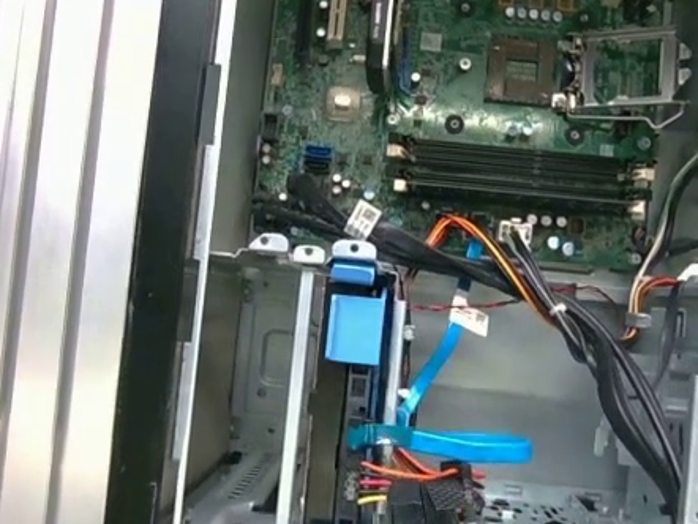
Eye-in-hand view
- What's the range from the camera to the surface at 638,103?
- 361 mm
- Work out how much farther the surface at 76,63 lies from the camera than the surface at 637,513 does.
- 77 mm
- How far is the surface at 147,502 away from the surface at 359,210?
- 163 mm
